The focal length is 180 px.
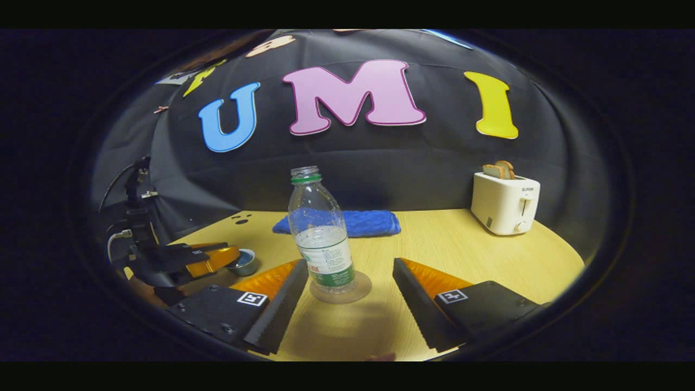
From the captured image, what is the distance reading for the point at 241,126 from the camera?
52.9 centimetres

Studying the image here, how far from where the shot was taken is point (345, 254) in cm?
23.3

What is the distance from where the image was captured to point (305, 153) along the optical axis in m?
0.598

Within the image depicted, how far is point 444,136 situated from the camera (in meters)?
0.483

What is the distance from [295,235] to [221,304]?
0.155m

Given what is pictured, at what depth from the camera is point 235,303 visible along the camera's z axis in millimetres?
67

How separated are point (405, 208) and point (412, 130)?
0.324m

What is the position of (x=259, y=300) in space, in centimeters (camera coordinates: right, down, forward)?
(-4.3, 5.2, 7.4)

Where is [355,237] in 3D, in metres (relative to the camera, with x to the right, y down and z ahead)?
(0.036, 0.077, 0.484)

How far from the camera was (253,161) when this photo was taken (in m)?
0.624

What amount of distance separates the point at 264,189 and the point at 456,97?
839 mm

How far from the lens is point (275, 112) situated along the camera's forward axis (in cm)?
52.7

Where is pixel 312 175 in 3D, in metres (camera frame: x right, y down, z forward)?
(-0.035, -0.050, 0.202)

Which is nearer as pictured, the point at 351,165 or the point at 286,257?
the point at 286,257

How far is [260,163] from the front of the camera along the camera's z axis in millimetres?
630

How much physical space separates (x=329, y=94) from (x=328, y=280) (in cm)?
59.7

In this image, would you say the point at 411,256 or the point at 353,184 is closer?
the point at 411,256

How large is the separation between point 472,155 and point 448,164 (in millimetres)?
111

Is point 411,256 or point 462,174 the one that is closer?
point 411,256

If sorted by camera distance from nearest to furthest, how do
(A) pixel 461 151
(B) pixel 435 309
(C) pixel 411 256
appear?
1. (B) pixel 435 309
2. (C) pixel 411 256
3. (A) pixel 461 151

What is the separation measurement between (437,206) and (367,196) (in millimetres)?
277

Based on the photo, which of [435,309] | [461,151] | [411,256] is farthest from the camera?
[461,151]

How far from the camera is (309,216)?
20.3 cm
